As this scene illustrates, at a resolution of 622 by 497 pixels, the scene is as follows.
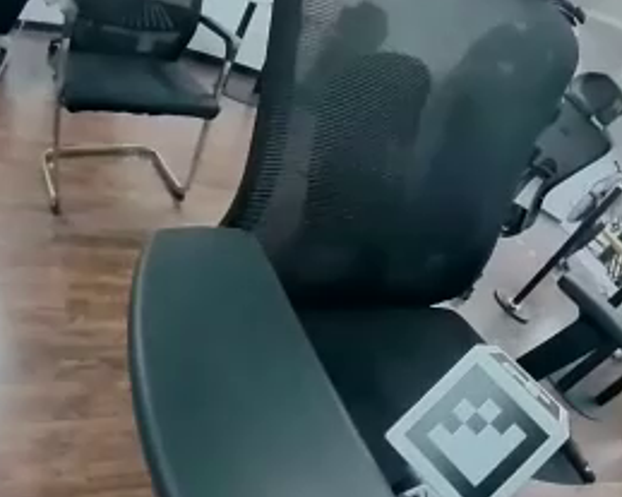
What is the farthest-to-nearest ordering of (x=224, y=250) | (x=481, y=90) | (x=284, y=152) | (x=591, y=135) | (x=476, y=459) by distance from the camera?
(x=591, y=135) → (x=481, y=90) → (x=284, y=152) → (x=224, y=250) → (x=476, y=459)

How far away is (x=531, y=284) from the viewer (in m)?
1.780

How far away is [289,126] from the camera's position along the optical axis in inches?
15.15

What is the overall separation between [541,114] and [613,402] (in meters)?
1.933

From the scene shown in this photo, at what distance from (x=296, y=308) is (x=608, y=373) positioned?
7.042ft

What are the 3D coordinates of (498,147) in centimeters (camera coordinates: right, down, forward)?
(26.1, -16.3, 50.6)

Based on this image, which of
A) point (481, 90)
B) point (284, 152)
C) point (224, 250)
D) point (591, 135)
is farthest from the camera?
point (591, 135)

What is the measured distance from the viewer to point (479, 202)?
52.7 centimetres

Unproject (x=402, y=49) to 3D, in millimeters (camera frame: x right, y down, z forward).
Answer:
(88, -226, 404)

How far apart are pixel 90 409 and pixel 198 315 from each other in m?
0.787

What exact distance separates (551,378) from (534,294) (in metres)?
0.899

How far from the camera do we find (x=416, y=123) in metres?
0.444

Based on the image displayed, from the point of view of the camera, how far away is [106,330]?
36.60 inches

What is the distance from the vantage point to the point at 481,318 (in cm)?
168.5

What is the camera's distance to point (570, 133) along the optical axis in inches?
50.72

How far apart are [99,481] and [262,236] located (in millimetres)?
620

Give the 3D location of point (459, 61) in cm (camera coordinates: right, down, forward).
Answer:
(16.6, -24.3, 43.5)

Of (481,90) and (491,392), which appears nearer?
(491,392)

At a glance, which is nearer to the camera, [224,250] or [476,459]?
[476,459]

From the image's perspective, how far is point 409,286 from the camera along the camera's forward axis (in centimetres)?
56.4

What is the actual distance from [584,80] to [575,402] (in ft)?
4.745

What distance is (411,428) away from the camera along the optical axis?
148 millimetres

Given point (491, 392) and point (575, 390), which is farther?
point (575, 390)
